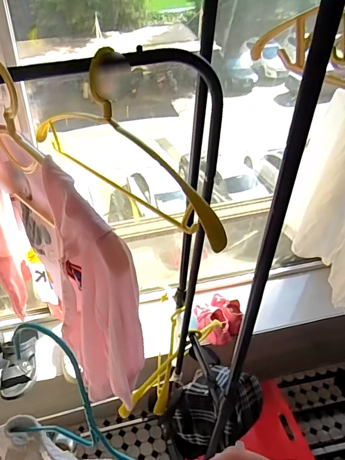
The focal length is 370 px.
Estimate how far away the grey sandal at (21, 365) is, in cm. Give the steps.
Edge pixels: (21, 329), (17, 398)
True span ≈ 23.0 cm
Span in pixels = √((21 − 17)² + (398 − 329)²) = 69 px
Distance = focal length × true span / span in pixels = 370 × 23.0 / 69 = 123.3 cm
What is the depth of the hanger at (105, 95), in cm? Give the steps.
Edge pixels: (40, 124), (227, 242)
True span ≈ 28.8 cm
Span in pixels = √((227 − 40)² + (242 − 124)²) = 221 px
Distance = focal length × true span / span in pixels = 370 × 28.8 / 221 = 48.2 cm
